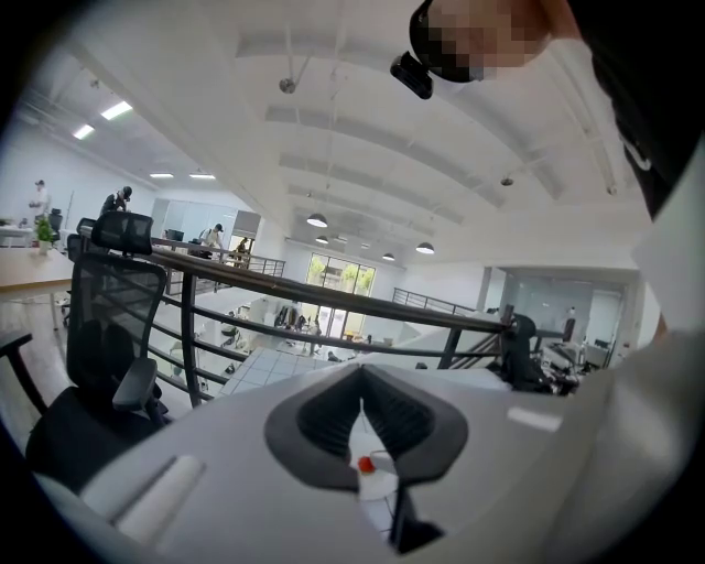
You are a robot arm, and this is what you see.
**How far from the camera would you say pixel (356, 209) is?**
About 527.0 centimeters.

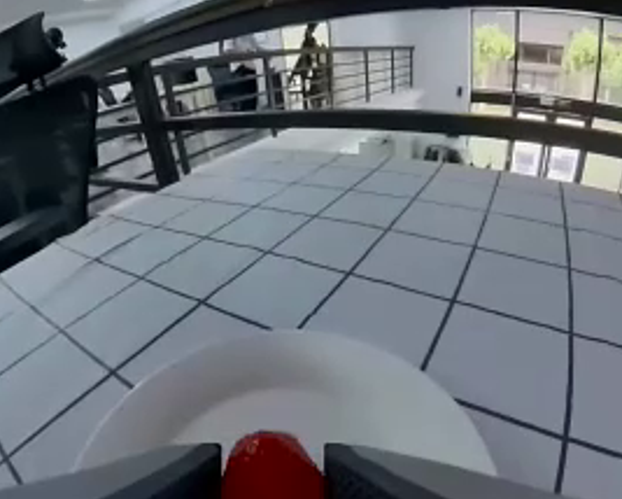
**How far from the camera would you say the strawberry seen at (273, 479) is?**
About 8.8 centimeters.

